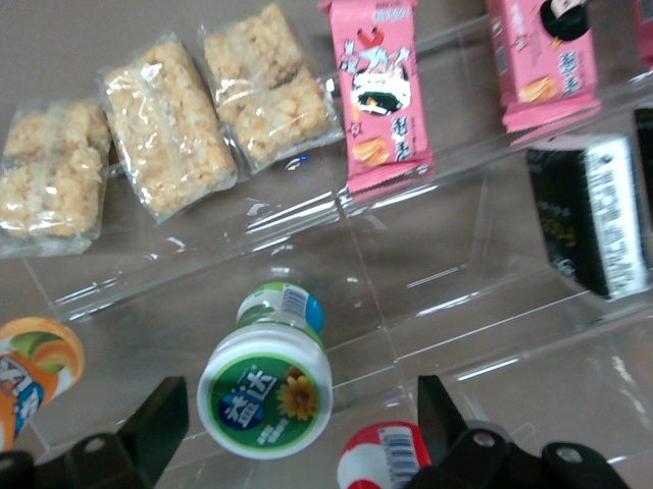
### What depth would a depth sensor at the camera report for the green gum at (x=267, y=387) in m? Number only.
0.156

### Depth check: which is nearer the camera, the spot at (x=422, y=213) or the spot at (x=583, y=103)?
spot at (x=583, y=103)

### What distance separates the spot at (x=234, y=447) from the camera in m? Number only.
0.161

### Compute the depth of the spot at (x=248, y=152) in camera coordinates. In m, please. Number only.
0.253

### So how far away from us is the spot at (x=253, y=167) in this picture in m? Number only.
0.256

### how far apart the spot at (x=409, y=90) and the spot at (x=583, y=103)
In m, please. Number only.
0.113

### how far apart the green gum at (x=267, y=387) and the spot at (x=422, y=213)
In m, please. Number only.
0.204

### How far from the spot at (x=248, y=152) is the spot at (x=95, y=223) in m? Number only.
0.116

